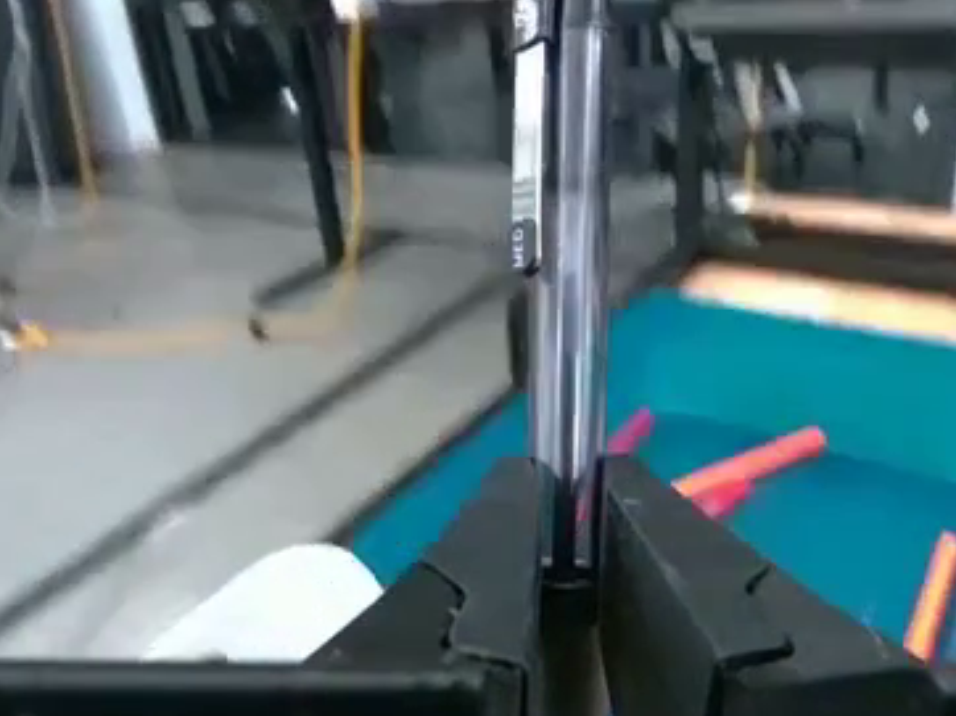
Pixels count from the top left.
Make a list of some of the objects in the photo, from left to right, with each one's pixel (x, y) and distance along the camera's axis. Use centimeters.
- white rounded object: [289, 603]; 26.5 cm
- orange marker: [751, 466]; 40.9 cm

